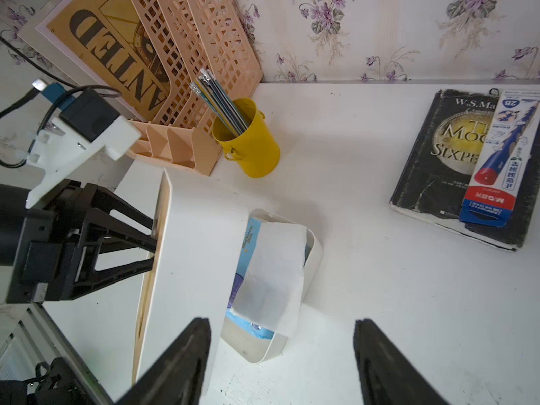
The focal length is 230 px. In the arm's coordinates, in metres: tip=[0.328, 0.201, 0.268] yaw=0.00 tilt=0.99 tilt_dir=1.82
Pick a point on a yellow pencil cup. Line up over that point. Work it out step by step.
Yellow pencil cup: at (253, 149)
Where the gripper would land: (346, 331)
Gap right in the picture ≈ -0.124 m
Gap up in the picture ≈ 0.274 m
Picture right, in the arm's axes = (cos(yaw), sin(yaw)) = (cos(0.00), sin(0.00)) = (1.000, 0.000)
Picture up, in the arm's axes = (-sin(yaw), cos(yaw)) = (0.000, 1.000)
Move = gap right × picture right + gap up × picture up = -0.124 × (1.000, 0.000) + 0.274 × (0.000, 1.000) = (-0.124, 0.274) m
Target = tip + move = (0.328, 0.201) + (-0.124, 0.274) = (0.204, 0.475) m
Distance to move = √((-0.124)² + 0.274²) = 0.301 m
Lined up before moving (within 0.02 m)? 0.301 ≥ 0.02, so no
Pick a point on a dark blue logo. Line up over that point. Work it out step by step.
Dark blue logo: at (510, 103)
Where the gripper would land: (346, 331)
Gap right in the picture ≈ 0.266 m
Gap up in the picture ≈ 0.271 m
Picture right, in the arm's axes = (cos(yaw), sin(yaw)) = (cos(0.00), sin(0.00)) = (1.000, 0.000)
Picture up, in the arm's axes = (-sin(yaw), cos(yaw)) = (0.000, 1.000)
Move = gap right × picture right + gap up × picture up = 0.266 × (1.000, 0.000) + 0.271 × (0.000, 1.000) = (0.266, 0.271) m
Target = tip + move = (0.328, 0.201) + (0.266, 0.271) = (0.594, 0.472) m
Distance to move = √(0.266² + 0.271²) = 0.380 m
Lined up before moving (within 0.02 m)? 0.380 ≥ 0.02, so no
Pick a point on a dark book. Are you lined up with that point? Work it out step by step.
Dark book: at (442, 159)
Where the gripper would land: (346, 331)
Gap right in the picture ≈ 0.171 m
Gap up in the picture ≈ 0.216 m
Picture right, in the arm's axes = (cos(yaw), sin(yaw)) = (cos(0.00), sin(0.00)) = (1.000, 0.000)
Picture up, in the arm's axes = (-sin(yaw), cos(yaw)) = (0.000, 1.000)
Move = gap right × picture right + gap up × picture up = 0.171 × (1.000, 0.000) + 0.216 × (0.000, 1.000) = (0.171, 0.216) m
Target = tip + move = (0.328, 0.201) + (0.171, 0.216) = (0.499, 0.417) m
Distance to move = √(0.171² + 0.216²) = 0.275 m
Lined up (within 0.02 m)? 0.275 ≥ 0.02, so no
